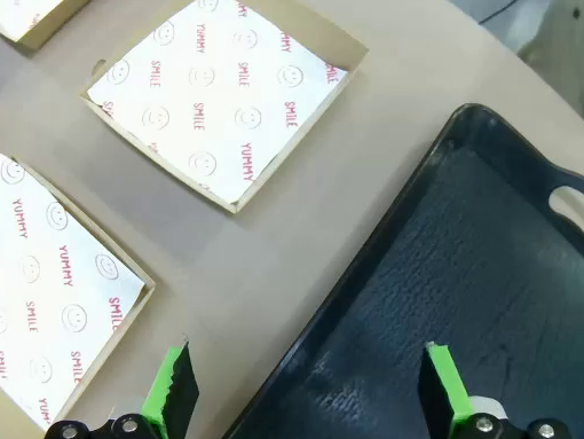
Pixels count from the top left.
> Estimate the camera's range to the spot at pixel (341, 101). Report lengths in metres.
0.276 metres.
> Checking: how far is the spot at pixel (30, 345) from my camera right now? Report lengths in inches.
8.6 inches.
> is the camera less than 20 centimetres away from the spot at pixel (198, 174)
Nope.
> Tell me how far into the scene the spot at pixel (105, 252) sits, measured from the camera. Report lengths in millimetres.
229 millimetres.
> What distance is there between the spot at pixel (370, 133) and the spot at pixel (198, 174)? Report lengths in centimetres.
11.7 centimetres.
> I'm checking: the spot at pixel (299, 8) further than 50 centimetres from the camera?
Nope.
